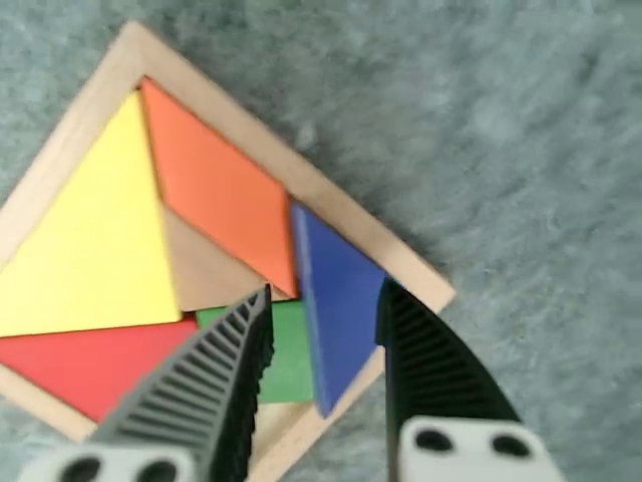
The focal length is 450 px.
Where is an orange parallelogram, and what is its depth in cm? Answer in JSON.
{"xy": [216, 185], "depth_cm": 13.3}
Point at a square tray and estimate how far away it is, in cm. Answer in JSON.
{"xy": [75, 136], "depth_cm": 13.2}
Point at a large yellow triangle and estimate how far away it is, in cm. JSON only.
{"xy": [101, 242], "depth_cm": 14.1}
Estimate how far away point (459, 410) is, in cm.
8.3
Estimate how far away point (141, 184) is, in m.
0.135
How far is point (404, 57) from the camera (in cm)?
14.0
